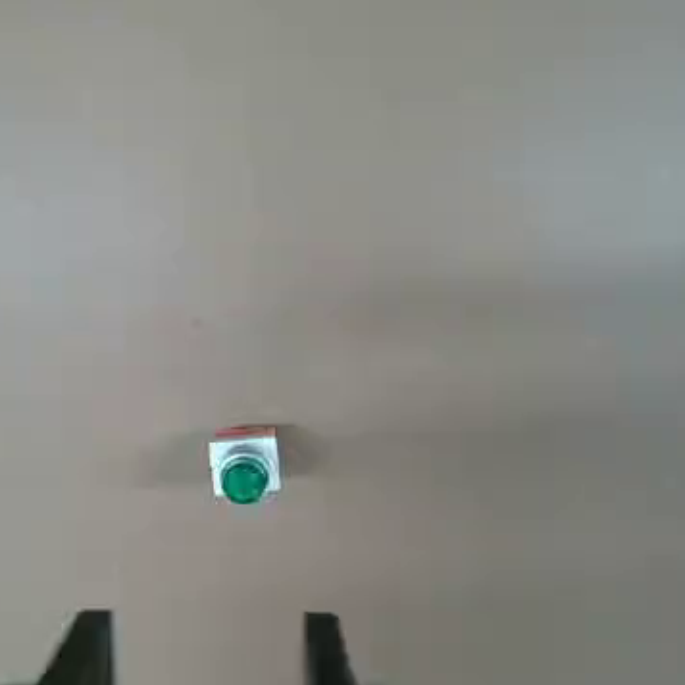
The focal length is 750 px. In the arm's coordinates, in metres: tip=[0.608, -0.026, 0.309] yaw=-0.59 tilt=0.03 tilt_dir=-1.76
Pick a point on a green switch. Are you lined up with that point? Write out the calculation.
Green switch: pixel (247, 468)
Where the gripper would land: (239, 415)
Gap right in the image ~ 0.006 m
Gap up in the image ~ -0.016 m
Image right, in the arm's axes = (cos(yaw), sin(yaw)) = (cos(-0.59), sin(-0.59)) = (0.831, -0.556)
Image up, in the arm's axes = (-sin(yaw), cos(yaw)) = (0.556, 0.831)
Move = gap right * image right + gap up * image up = 0.006 * (0.831, -0.556) + (-0.016) * (0.556, 0.831) = (-0.004, -0.017) m
Goal = tip + move = (0.608, -0.026) + (-0.004, -0.017) = (0.604, -0.043) m
Distance to move = sqrt((-0.004)**2 + (-0.017)**2) = 0.017 m
Lined up (within 0.02 m)? 0.017 < 0.02, so yes
